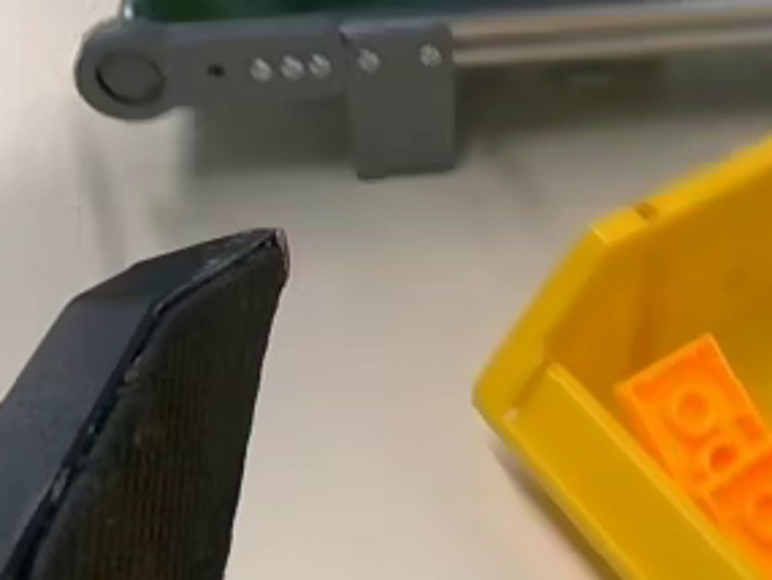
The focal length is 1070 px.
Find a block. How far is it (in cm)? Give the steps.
Position in the image: (686, 405)
Endpoints: (659, 360), (724, 470)
Apparent size = √((724 − 659)² + (470 − 360)²) = 128 px
True size ≈ 3.5 cm
Depth = focal length × true size / apparent size = 1070 × 3.5 / 128 = 29.3 cm
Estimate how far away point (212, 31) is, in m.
0.376
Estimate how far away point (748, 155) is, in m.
0.322
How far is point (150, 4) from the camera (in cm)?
39.9
